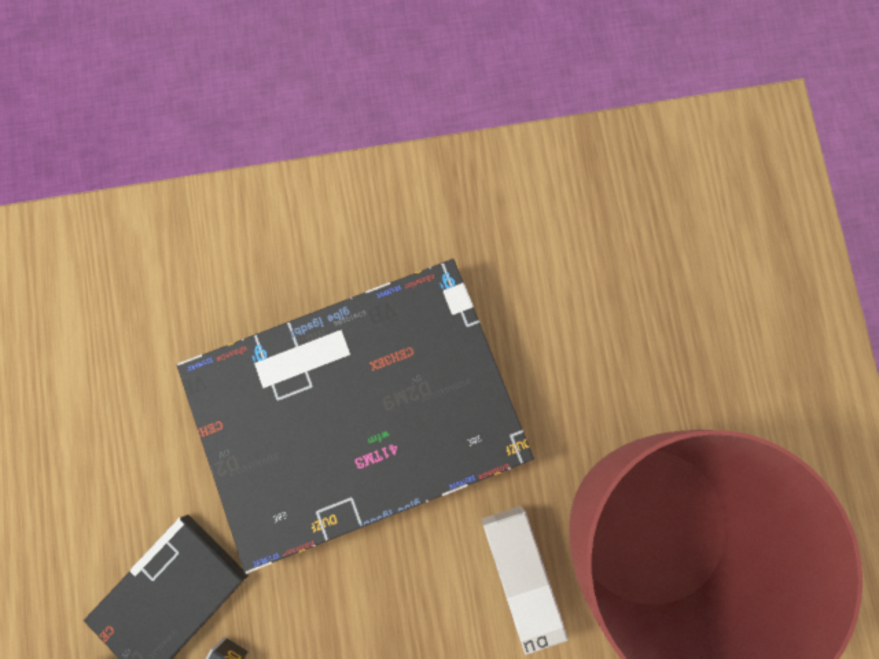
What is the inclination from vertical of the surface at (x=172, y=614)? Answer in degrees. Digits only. 90
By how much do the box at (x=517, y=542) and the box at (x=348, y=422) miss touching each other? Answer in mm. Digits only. 19
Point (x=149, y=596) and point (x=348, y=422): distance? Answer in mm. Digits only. 122
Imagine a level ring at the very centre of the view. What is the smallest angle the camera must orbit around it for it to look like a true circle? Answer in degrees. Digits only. 8
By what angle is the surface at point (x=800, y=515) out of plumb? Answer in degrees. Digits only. 4
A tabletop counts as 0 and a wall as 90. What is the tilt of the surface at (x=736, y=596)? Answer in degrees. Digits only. 79
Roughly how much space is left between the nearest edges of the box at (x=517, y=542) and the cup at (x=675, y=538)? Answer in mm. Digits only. 13
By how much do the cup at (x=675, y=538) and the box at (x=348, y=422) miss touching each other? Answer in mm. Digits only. 22
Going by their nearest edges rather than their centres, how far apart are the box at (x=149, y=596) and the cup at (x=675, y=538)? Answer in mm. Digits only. 148
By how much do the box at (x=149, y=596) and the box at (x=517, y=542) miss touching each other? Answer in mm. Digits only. 112
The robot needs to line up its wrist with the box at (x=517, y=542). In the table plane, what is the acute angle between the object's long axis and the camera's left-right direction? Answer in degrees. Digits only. 72
